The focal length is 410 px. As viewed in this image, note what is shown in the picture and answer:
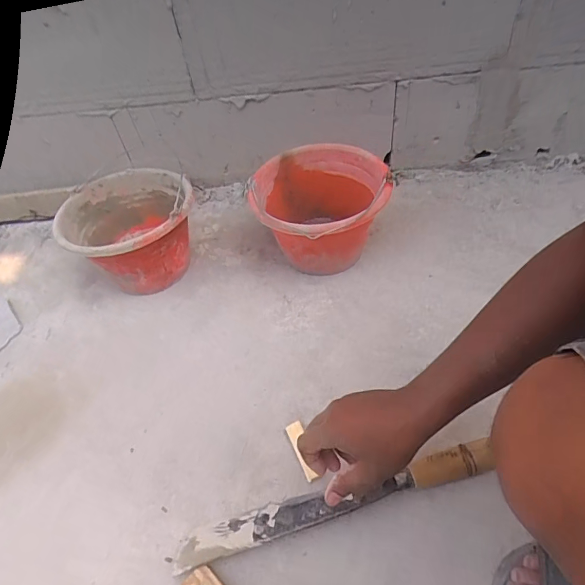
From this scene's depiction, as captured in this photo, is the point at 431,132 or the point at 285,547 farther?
the point at 431,132

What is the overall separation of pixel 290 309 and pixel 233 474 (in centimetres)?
29.1

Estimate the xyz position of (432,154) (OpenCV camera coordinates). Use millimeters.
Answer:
(302, -299, 877)

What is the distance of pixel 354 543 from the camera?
1.578ft

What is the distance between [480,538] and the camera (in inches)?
18.78

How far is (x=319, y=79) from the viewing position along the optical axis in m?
0.78

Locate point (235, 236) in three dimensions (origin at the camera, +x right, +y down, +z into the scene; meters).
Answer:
(-0.124, -0.121, 0.879)

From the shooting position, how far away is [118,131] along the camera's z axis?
874 millimetres

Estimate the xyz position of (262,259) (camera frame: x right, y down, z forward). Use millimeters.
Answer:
(-61, -68, 831)

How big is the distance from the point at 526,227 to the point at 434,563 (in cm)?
60.9

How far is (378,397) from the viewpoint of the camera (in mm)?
398

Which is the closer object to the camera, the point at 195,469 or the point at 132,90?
the point at 195,469

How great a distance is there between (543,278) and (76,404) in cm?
65.4

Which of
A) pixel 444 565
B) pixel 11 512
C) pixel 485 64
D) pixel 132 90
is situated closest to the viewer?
pixel 444 565

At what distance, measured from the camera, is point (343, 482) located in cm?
38.3

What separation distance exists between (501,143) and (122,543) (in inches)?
37.43

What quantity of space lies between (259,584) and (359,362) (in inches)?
12.63

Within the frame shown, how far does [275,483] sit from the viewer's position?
535 mm

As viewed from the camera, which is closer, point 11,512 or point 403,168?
point 11,512

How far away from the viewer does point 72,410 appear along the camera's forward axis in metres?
0.63

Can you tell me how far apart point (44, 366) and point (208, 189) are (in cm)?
52.3

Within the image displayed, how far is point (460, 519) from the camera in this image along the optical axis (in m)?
0.49

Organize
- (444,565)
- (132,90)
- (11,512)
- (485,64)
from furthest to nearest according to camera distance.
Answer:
(132,90) → (485,64) → (11,512) → (444,565)
